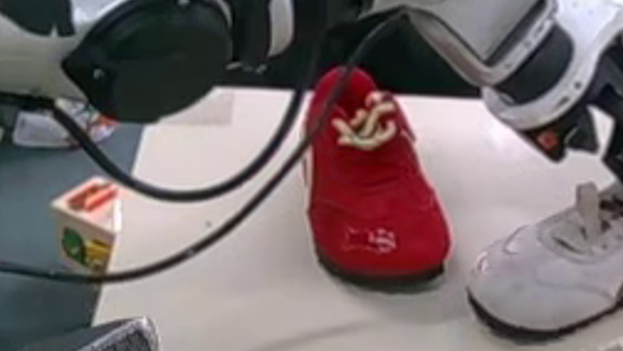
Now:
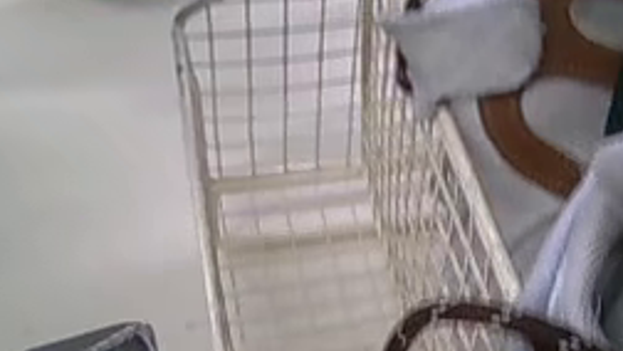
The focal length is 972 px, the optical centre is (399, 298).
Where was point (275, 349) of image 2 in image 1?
out of view
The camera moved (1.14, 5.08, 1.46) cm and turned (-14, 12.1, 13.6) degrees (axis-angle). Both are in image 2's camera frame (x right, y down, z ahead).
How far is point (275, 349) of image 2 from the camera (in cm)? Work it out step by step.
In image 1: out of view, so can't triangulate
Estimated depth ≈ 37.3 cm
